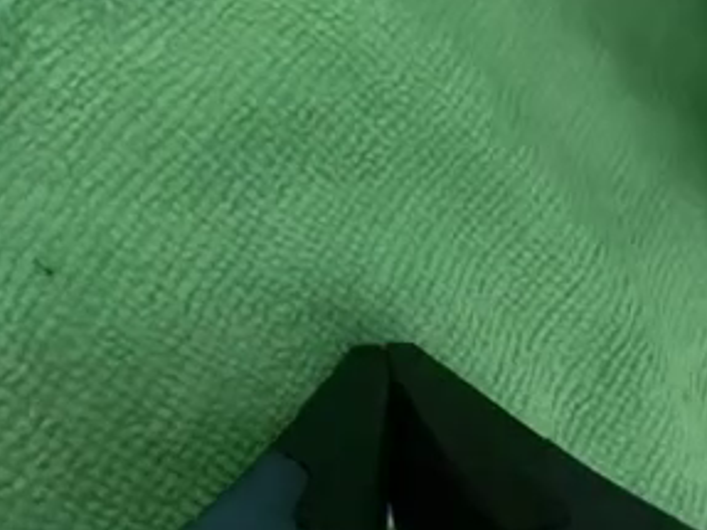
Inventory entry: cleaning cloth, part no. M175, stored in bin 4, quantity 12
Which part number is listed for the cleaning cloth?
M175
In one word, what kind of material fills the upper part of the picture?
Fabric
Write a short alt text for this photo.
Dark gripper over green woven cloth
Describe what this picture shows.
A close-up of textured green cloth, with the dark tips of a gripper poking in from the bottom edge.
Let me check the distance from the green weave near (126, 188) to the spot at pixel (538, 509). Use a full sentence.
The estimated distance from the spot at pixel (538, 509) to the green weave near (126, 188) is 6.5 centimetres.
